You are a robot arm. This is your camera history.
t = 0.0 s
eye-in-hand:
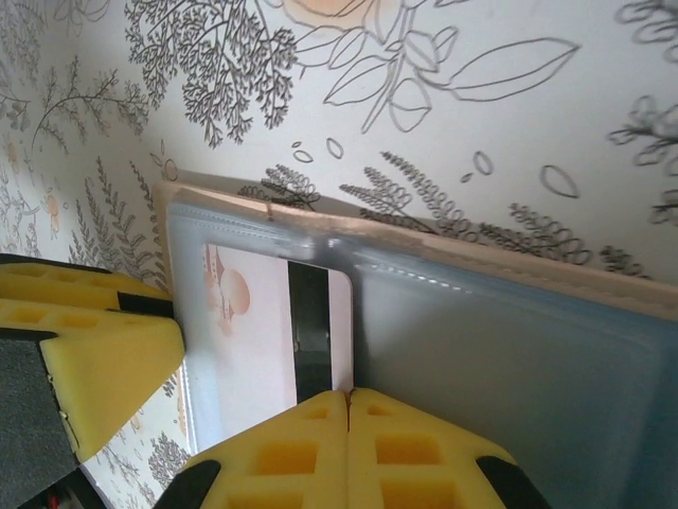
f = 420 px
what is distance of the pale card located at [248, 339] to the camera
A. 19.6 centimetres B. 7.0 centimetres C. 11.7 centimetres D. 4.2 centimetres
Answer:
C. 11.7 centimetres
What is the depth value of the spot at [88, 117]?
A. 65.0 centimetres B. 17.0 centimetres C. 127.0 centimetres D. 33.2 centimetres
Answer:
B. 17.0 centimetres
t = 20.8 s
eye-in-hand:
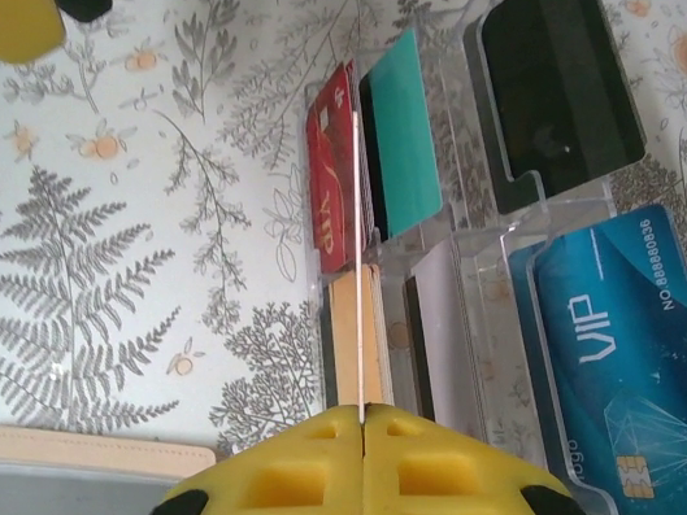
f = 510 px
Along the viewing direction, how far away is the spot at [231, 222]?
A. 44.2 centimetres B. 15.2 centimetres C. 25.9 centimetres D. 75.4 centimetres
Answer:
C. 25.9 centimetres
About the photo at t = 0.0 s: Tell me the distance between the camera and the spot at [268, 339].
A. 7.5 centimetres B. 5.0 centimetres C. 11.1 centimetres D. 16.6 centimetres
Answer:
C. 11.1 centimetres
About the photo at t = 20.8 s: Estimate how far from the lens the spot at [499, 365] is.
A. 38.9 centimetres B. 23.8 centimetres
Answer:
B. 23.8 centimetres
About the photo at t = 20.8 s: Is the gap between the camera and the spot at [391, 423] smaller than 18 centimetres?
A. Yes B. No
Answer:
A. Yes
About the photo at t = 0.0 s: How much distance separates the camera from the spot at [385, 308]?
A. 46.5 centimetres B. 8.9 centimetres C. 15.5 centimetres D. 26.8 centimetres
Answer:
B. 8.9 centimetres
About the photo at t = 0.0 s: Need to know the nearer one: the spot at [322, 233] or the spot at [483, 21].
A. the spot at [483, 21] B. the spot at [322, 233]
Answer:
A. the spot at [483, 21]
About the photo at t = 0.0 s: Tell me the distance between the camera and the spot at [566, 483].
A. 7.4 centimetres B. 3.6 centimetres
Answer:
A. 7.4 centimetres
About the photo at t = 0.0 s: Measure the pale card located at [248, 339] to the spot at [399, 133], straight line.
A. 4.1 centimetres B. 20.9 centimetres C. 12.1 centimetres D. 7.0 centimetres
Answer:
D. 7.0 centimetres
